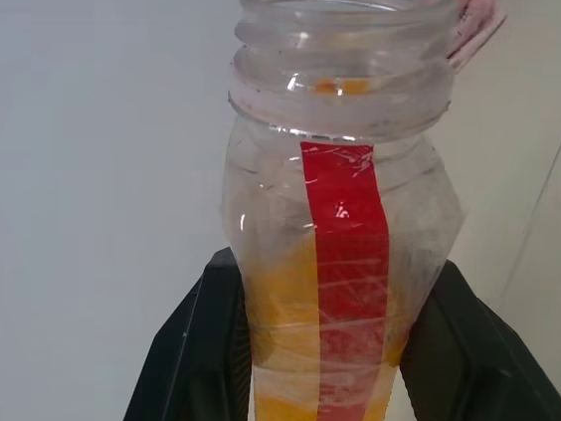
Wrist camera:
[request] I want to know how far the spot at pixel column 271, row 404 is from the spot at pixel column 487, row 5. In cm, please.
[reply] 58.5 centimeters
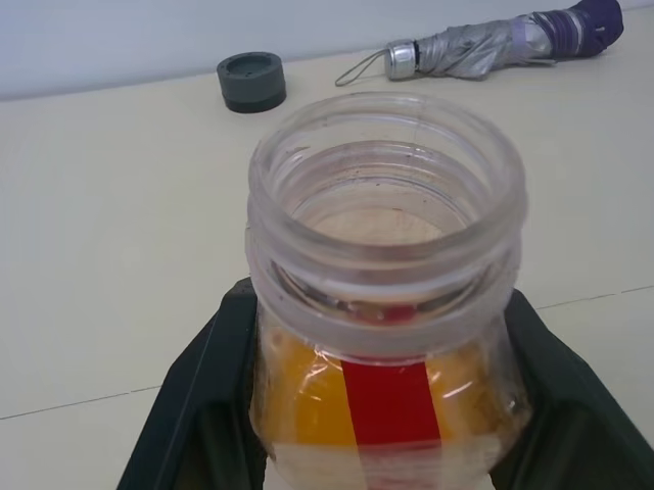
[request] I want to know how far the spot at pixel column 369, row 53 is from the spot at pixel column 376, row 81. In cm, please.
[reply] 6.6 centimeters
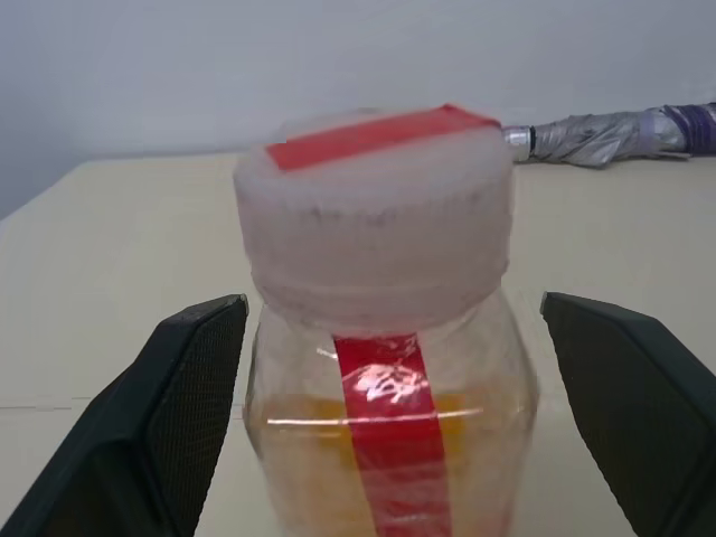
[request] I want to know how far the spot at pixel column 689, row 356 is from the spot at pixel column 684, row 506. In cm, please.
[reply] 2.1 centimeters
